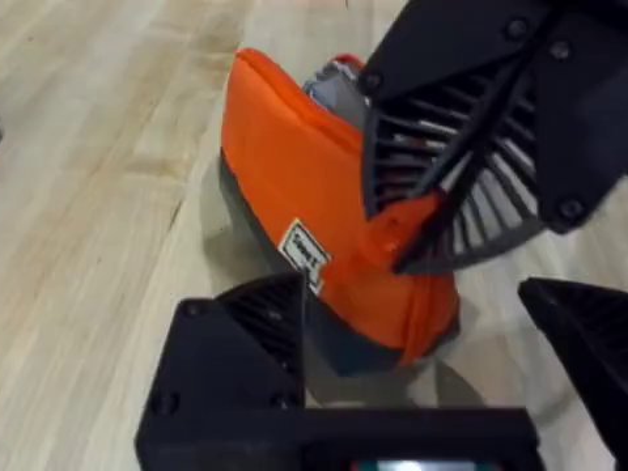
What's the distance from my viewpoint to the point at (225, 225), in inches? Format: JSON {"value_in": 13.0}
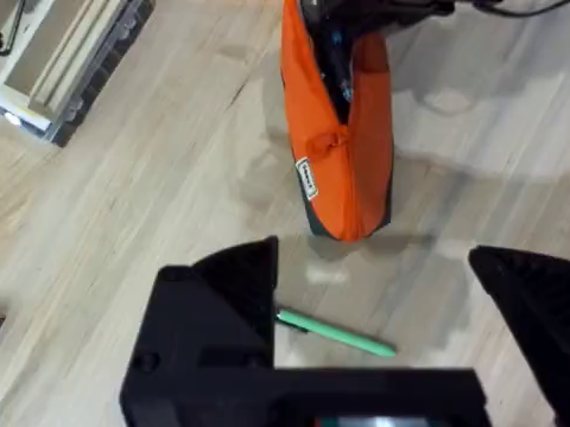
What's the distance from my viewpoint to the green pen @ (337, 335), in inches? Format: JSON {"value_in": 16.0}
